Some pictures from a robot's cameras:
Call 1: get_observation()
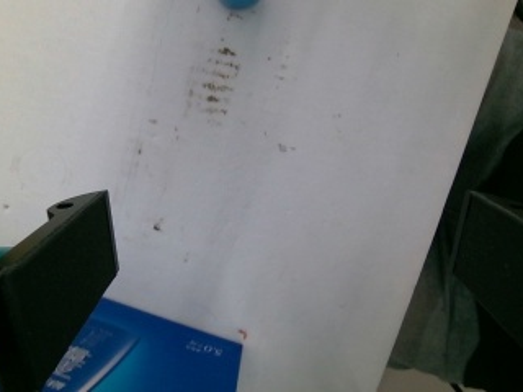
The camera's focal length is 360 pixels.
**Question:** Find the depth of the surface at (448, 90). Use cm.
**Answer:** I'd say 32.9 cm.

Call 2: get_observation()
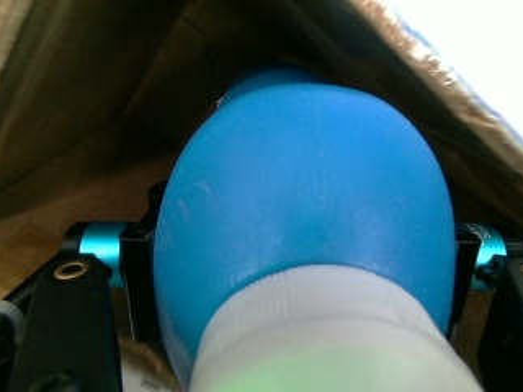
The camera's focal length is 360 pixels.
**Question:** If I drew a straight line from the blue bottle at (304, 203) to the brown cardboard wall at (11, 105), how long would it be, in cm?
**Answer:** Estimated: 7.2 cm.

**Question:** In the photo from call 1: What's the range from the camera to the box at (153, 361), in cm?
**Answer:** It's roughly 27.8 cm from the lens.

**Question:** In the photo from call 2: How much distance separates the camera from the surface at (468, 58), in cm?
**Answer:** 21.8 cm.

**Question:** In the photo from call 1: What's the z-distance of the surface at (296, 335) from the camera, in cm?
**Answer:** Roughly 34.9 cm from the viewpoint.

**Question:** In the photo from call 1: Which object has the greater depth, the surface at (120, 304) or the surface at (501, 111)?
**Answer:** It's the surface at (501, 111).

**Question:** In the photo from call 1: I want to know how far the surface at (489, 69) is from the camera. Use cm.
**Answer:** 32.7 cm, roughly.

